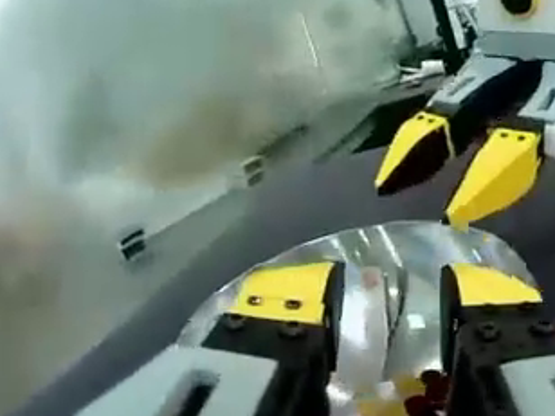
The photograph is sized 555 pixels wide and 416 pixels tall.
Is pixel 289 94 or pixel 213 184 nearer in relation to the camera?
pixel 213 184

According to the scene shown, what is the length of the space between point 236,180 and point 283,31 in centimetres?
44.8

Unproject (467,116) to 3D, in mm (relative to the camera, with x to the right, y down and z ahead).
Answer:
(106, -49, 190)

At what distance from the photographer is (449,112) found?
187 mm

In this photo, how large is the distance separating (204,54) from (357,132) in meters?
0.680

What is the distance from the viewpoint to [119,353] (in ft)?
1.396

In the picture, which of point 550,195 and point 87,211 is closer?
point 550,195

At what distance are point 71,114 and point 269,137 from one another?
499 millimetres

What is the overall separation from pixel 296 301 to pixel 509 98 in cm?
19.9

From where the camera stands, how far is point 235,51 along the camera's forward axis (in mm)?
783

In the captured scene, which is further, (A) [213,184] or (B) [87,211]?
(A) [213,184]

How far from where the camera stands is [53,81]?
0.452m

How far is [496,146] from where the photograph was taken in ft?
0.511

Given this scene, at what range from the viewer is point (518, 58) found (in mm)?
194

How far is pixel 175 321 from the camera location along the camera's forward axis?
1.525ft

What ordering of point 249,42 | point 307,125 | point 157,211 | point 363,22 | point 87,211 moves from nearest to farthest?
point 87,211
point 157,211
point 249,42
point 307,125
point 363,22

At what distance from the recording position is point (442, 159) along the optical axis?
0.187 meters

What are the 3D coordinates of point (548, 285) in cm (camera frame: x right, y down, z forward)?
(20.8, 7.7, 24.9)

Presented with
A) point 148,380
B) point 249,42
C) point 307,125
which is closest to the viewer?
point 148,380

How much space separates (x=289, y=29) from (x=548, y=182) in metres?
0.819

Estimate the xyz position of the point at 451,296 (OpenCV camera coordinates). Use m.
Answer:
(0.044, 0.026, 0.094)

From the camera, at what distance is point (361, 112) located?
4.413 feet
